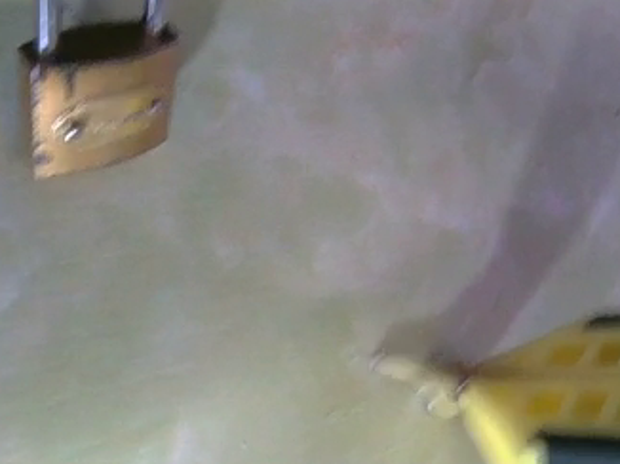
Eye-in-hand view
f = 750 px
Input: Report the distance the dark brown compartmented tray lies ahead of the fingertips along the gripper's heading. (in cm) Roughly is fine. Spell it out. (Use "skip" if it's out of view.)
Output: skip
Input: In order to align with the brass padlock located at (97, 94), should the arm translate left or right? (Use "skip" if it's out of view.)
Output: Left.
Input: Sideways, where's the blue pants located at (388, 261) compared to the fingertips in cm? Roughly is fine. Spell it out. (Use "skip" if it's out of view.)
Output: skip
